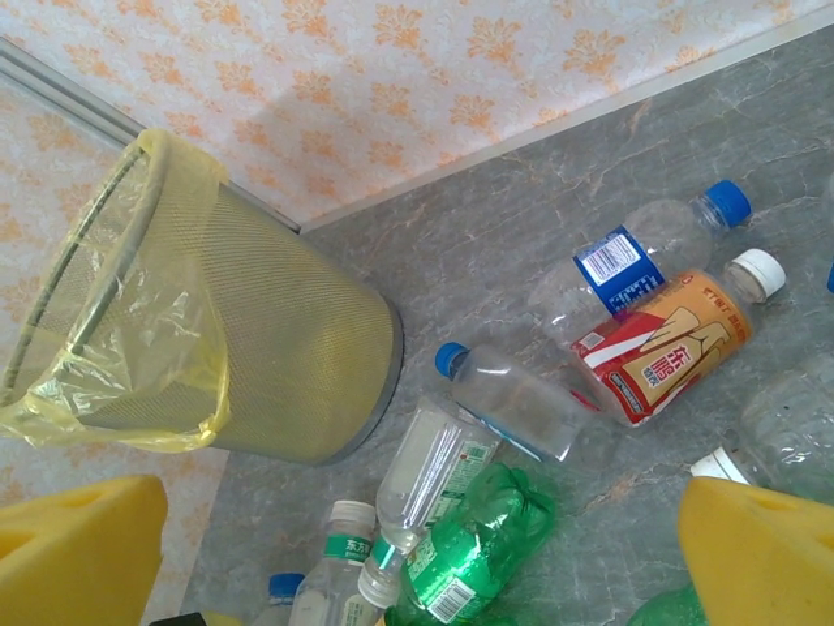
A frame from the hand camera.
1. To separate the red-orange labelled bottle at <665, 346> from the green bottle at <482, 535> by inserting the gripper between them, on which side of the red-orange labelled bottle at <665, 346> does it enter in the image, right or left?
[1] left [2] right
1
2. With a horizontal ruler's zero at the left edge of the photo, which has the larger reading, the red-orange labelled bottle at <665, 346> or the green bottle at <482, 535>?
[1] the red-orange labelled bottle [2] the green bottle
1
